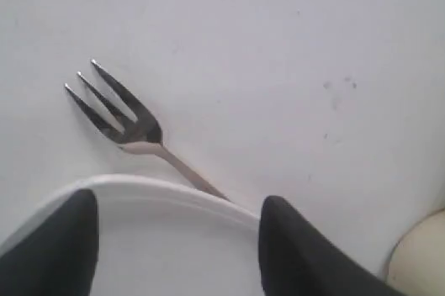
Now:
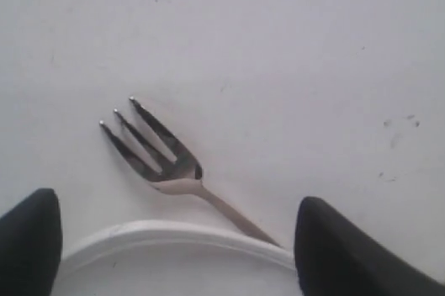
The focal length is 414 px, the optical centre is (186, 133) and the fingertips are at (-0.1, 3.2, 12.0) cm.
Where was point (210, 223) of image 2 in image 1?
[171, 179]
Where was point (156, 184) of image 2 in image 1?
[121, 145]
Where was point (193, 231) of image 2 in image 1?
[156, 188]
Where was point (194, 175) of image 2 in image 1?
[156, 137]
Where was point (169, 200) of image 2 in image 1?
[132, 158]
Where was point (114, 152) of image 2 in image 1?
[79, 113]
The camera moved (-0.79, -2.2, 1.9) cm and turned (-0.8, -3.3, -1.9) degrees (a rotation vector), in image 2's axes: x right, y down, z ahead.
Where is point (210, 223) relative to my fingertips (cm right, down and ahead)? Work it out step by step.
Same point in image 1: (171, 179)
Lens distortion: small
With the camera's turn undone = (171, 179) rotated by (0.8, 3.3, 1.9) degrees = (193, 173)
Disparity in y = 173 - 223 = -50 px
Pixels from centre = 173 - 133 = 40 px
Depth = (focal length * move down - pixels from centre * move ahead) / disparity = (414 * (-2.2) - 40 * 1.9) / (-50) = (-910.8 - 76) / (-50) = -986.8 / (-50) = 19.7 cm
Right of the camera = (x - centre x) * depth / focal length = (210 - 186) * 19.7 / 414 = 1.1 cm
Down from the camera = (y - centre y) * depth / focal length = (223 - 133) * 19.7 / 414 = 4.3 cm
Offset = (right, down, depth) - fingertips = (1.1, 4.3, 19.7) - (-0.1, 3.2, 12.0) = (1.2, 1.1, 7.7) cm
Between the fingers? no
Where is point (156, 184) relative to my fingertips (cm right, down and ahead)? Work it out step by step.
Same point in image 1: (121, 145)
Lens distortion: small
With the camera's turn undone = (121, 145) rotated by (0.8, 3.3, 1.9) degrees = (145, 137)
Disparity in y = 137 - 184 = -47 px
Pixels from centre = 137 - 133 = 4 px
Depth = (focal length * move down - pixels from centre * move ahead) / disparity = (414 * (-2.2) - 4 * 1.9) / (-47) = (-910.8 - 7.6) / (-47) = -918.4 / (-47) = 19.5 cm
Right of the camera = (x - centre x) * depth / focal length = (156 - 186) * 19.5 / 414 = -1.4 cm
Down from the camera = (y - centre y) * depth / focal length = (184 - 133) * 19.5 / 414 = 2.4 cm
Offset = (right, down, depth) - fingertips = (-1.4, 2.4, 19.5) - (-0.1, 3.2, 12.0) = (-1.3, -0.8, 7.5) cm
Between the fingers? no
